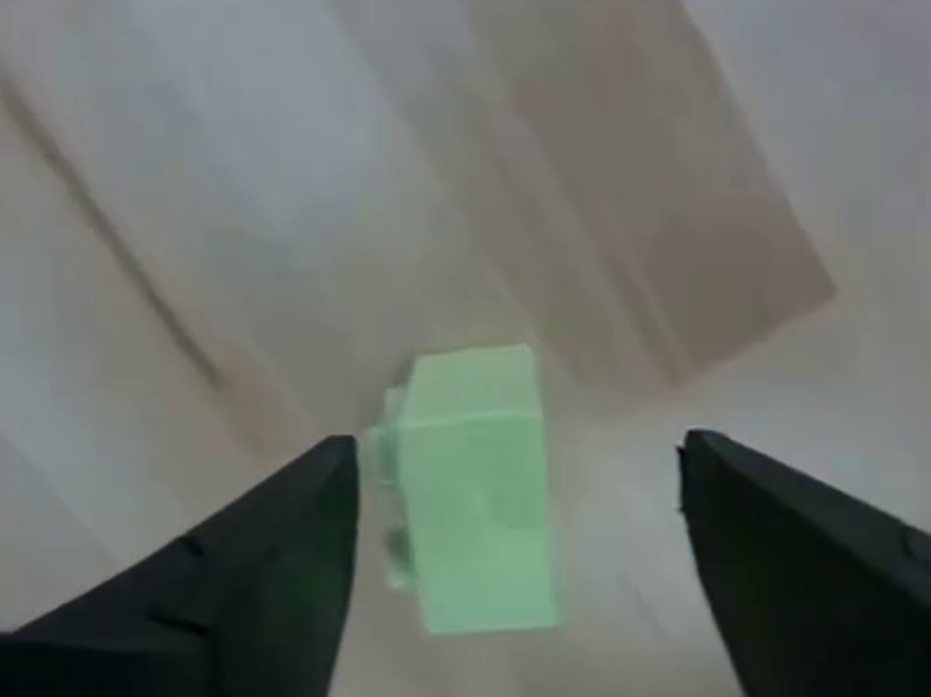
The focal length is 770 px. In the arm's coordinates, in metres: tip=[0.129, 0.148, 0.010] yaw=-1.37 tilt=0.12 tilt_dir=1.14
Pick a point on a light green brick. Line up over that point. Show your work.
Light green brick: pixel (478, 492)
Spot straight below the gripper: (539, 477)
Gap right in the picture: about -0.009 m
Gap up in the picture: about -0.001 m
Picture right, in the arm's axes = (cos(yaw), sin(yaw)) = (cos(-1.37), sin(-1.37)) = (0.199, -0.980)
Picture up, in the arm's axes = (-sin(yaw), cos(yaw)) = (0.980, 0.199)
Move = gap right * picture right + gap up * picture up = -0.009 * (0.199, -0.980) + (-0.001) * (0.980, 0.199) = (-0.003, 0.009) m
Target = tip + move = (0.129, 0.148) + (-0.003, 0.009) = (0.126, 0.157) m
Distance to move = sqrt((-0.003)^2 + 0.009^2) = 0.009 m
Already lined up (within 0.02 m)? 0.009 < 0.02, so yes
